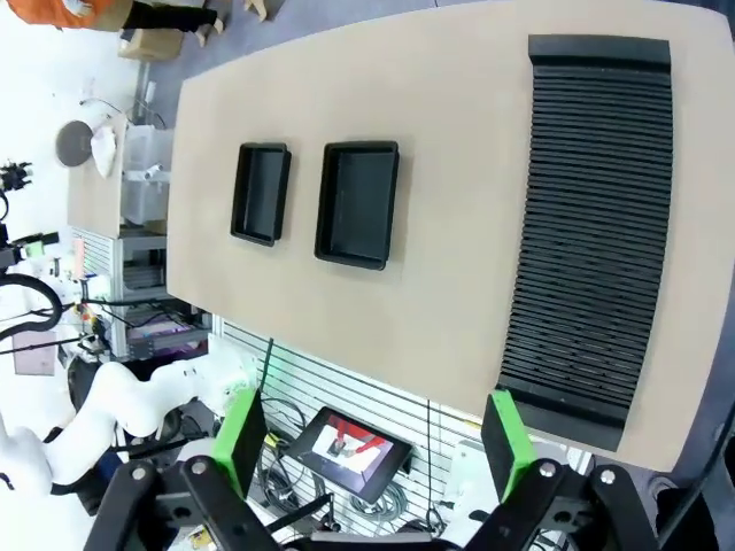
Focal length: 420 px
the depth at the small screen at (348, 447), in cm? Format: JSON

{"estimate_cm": 82.7}

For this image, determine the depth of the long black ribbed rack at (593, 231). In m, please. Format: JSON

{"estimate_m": 0.423}

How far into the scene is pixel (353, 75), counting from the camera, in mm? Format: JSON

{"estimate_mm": 627}

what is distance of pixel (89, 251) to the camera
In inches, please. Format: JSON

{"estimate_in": 78.2}

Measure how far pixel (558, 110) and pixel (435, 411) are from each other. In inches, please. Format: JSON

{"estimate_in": 22.2}

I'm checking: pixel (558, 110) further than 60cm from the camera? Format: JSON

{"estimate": false}

